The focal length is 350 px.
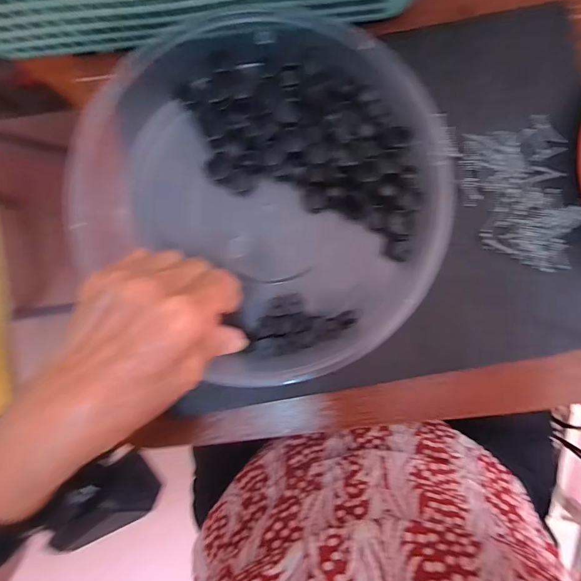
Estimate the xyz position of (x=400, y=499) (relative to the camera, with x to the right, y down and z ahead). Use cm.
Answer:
(8.2, 15.3, 25.3)

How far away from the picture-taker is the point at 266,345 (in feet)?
0.80

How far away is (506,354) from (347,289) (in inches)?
4.72

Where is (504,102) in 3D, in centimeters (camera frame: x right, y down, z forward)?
(15.5, -13.7, 23.5)

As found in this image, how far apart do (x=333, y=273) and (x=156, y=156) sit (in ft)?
0.51

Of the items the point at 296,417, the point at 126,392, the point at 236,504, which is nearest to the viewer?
the point at 126,392

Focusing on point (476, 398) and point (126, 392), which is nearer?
point (126, 392)

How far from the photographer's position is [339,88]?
23.5 centimetres

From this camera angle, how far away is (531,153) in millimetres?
233

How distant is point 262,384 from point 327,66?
0.714ft

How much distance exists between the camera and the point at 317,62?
0.763 ft

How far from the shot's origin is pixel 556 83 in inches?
8.94

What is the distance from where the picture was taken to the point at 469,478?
280 millimetres

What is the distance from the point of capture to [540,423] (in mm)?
368

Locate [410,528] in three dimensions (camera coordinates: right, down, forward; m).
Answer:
(0.078, 0.153, 0.222)

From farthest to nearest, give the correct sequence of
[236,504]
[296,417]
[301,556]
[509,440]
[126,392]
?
[509,440], [236,504], [296,417], [301,556], [126,392]

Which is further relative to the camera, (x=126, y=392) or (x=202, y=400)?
(x=202, y=400)

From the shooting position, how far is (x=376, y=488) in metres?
0.26

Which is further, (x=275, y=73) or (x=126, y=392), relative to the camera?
(x=275, y=73)

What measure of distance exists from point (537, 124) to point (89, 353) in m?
0.31

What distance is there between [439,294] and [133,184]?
0.24m

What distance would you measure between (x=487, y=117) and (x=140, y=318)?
0.858 ft

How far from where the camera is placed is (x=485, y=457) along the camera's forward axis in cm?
31.2
